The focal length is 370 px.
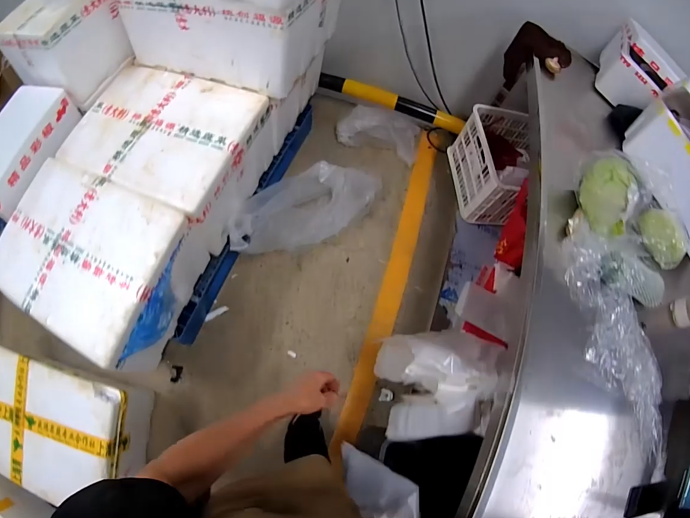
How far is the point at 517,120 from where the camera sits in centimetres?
130.5

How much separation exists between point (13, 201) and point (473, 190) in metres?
1.57

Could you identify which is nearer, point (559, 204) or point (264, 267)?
point (559, 204)

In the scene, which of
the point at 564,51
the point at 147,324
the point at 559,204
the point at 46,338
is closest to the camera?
the point at 559,204

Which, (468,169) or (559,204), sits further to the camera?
(468,169)

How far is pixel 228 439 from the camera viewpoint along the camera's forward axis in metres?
0.41

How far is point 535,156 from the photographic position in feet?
2.44

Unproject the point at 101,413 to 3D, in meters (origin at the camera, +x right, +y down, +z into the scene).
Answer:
(-0.685, 0.438, 0.821)

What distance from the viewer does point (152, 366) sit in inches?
41.66

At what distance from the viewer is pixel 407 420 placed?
2.546 feet

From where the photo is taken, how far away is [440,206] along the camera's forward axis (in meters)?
1.57

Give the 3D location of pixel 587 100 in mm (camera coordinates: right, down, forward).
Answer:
(773, -499, 903)

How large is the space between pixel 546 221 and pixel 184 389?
4.071 ft

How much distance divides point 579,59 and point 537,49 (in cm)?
28.2

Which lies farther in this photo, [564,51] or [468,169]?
[468,169]

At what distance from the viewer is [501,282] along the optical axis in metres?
1.27

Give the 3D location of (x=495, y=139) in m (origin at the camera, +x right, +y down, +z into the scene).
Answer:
(0.602, -0.474, 1.333)

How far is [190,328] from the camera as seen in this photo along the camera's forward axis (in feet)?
3.84

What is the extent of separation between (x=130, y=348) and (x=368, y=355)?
0.82 metres

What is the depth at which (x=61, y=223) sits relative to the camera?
820mm

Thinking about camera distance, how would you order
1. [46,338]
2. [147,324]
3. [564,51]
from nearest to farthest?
1. [147,324]
2. [564,51]
3. [46,338]

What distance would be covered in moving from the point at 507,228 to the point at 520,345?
779 millimetres

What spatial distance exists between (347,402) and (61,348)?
1.11 meters
